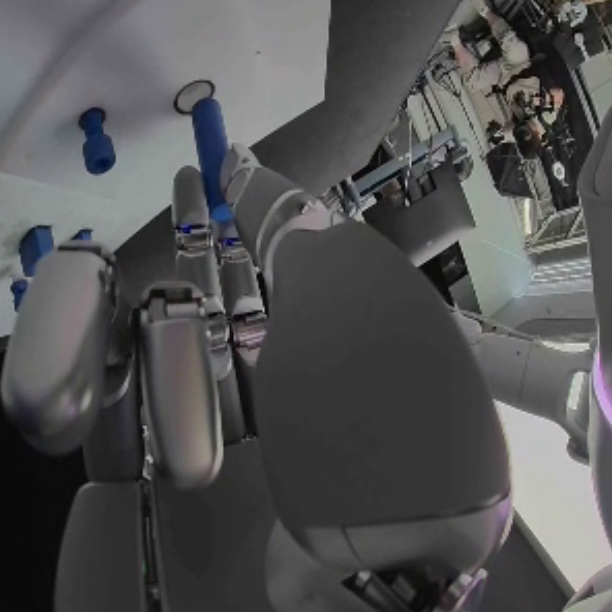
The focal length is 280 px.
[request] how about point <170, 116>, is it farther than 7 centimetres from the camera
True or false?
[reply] true
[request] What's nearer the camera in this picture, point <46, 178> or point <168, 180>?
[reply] point <46, 178>
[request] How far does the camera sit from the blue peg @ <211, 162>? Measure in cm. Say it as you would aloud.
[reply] twelve centimetres
